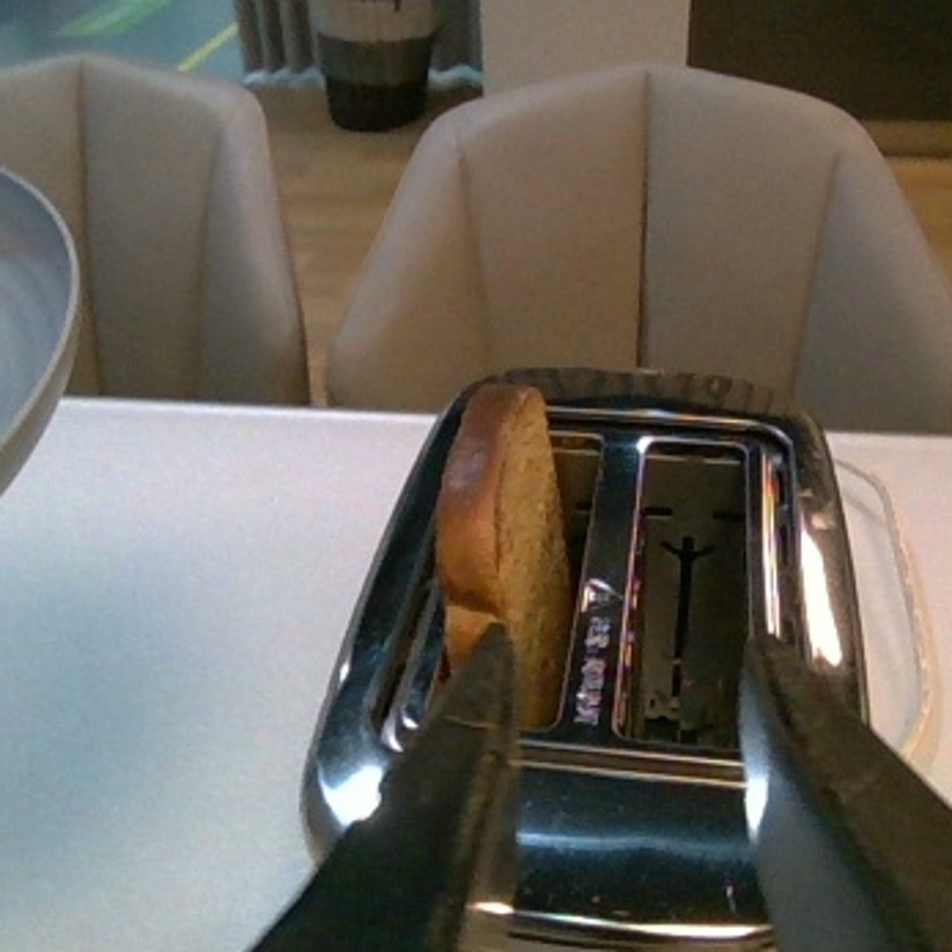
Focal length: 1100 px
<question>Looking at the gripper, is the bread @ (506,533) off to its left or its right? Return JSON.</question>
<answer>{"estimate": "left"}</answer>
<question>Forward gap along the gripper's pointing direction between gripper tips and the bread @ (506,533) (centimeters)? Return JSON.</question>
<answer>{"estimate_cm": 18.8}</answer>
